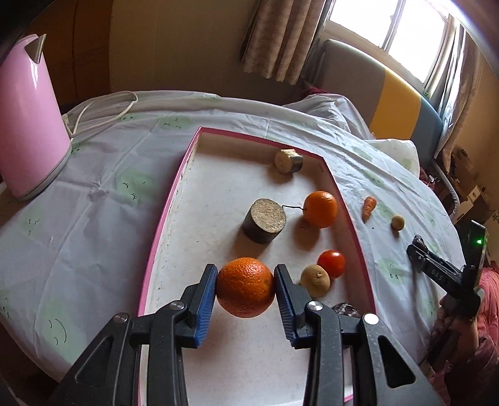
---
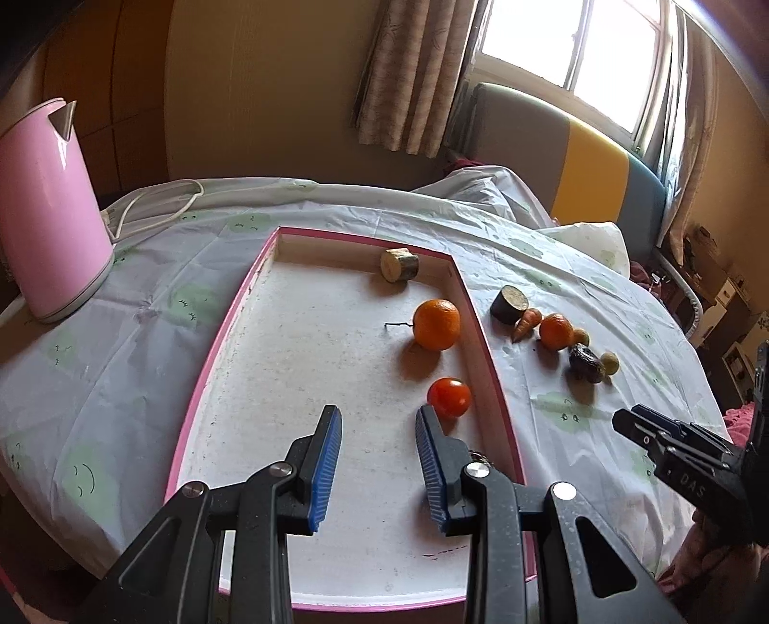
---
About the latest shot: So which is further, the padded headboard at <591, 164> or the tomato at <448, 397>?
padded headboard

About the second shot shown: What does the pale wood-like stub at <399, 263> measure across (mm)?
39

